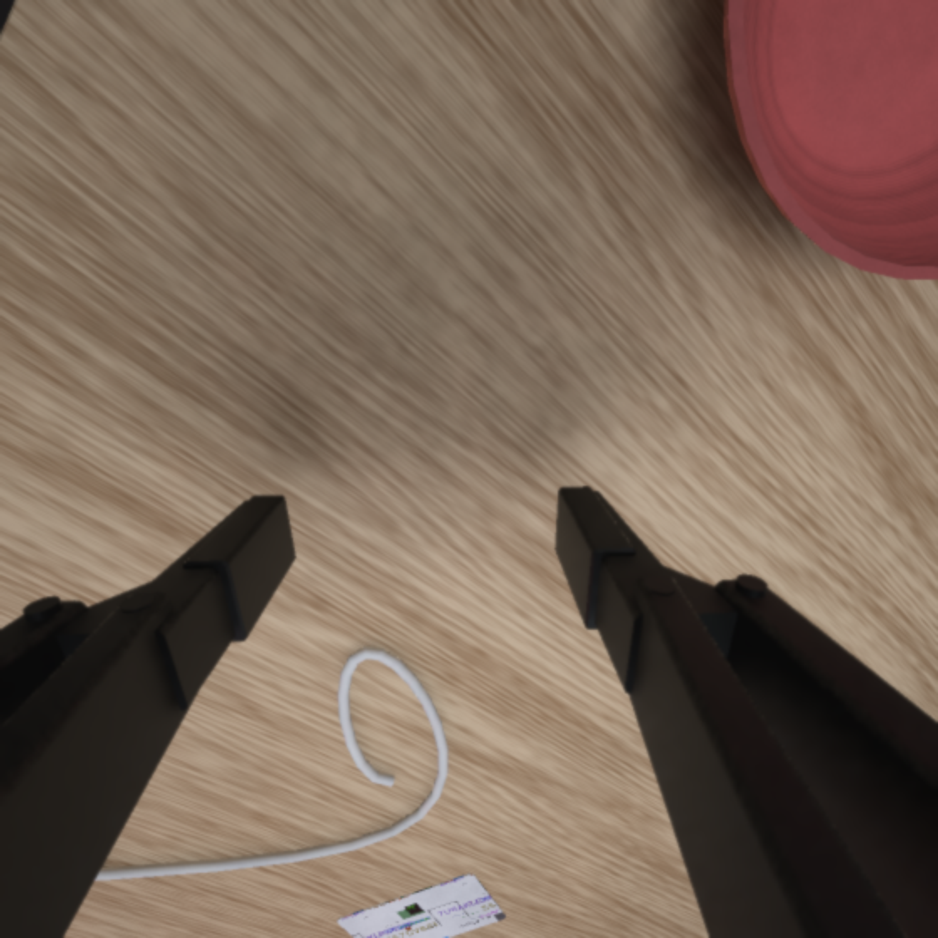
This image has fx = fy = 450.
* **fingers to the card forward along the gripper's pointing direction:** 5 cm
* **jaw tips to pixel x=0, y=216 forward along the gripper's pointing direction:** 3 cm
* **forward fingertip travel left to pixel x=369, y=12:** 4 cm
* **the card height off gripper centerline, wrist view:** down 28 cm
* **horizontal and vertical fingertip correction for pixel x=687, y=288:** right 8 cm, up 6 cm
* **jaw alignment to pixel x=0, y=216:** left 11 cm, up 8 cm
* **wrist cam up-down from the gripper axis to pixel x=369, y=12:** up 12 cm
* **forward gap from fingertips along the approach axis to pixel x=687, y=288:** 4 cm
